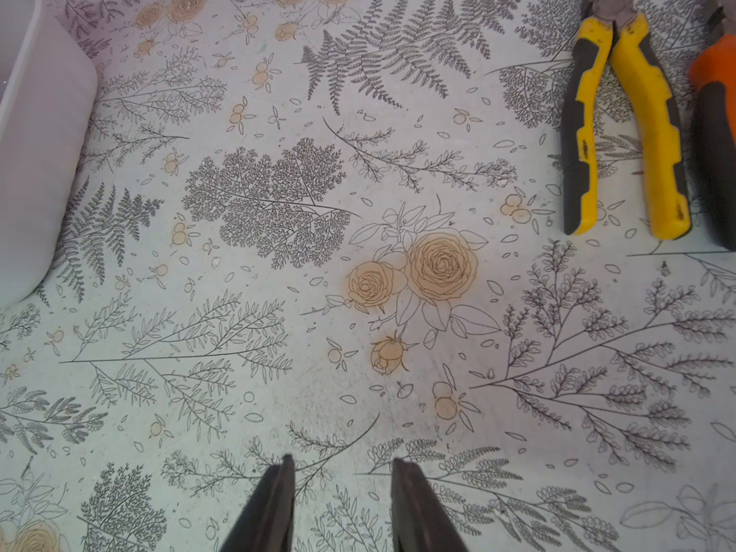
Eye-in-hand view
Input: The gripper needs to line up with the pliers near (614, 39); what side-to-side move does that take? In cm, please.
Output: Approximately 15.6 cm right.
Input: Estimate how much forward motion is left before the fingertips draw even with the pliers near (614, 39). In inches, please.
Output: Still 7.0 in.
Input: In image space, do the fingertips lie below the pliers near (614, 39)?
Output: Yes.
